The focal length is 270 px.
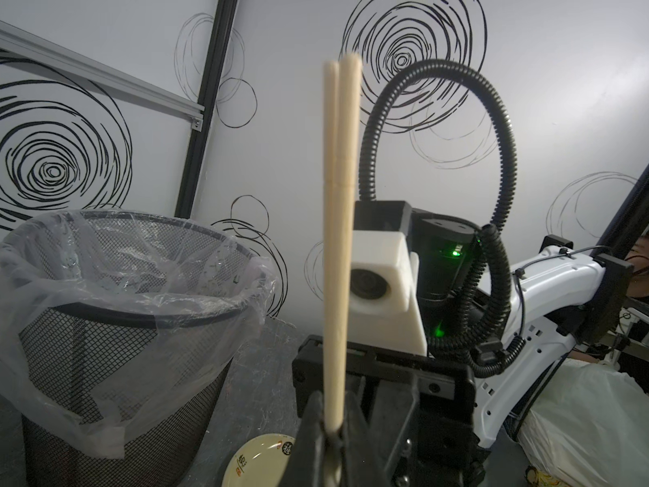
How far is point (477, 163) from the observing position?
0.628m

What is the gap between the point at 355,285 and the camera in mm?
119

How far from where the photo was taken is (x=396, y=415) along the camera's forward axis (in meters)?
0.124

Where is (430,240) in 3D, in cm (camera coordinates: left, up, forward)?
(-7.5, 0.2, 19.0)

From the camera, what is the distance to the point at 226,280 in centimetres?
39.1

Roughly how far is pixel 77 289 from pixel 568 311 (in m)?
0.523

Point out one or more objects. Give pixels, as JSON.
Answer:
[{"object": "black mesh bin", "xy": [112, 358]}]

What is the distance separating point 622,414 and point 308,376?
773 millimetres

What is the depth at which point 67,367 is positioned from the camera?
222 mm

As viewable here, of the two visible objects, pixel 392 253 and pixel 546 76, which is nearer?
pixel 392 253

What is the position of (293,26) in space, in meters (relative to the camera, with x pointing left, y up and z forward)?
(0.075, 0.493, 0.670)

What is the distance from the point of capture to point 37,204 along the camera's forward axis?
19.35 inches

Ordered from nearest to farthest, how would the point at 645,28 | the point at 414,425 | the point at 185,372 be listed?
the point at 414,425
the point at 185,372
the point at 645,28

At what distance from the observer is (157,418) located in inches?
10.05

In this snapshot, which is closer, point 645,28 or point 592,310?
point 592,310

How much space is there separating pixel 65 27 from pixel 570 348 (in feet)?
2.864

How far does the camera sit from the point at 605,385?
21.93 inches

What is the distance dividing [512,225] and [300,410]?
671mm
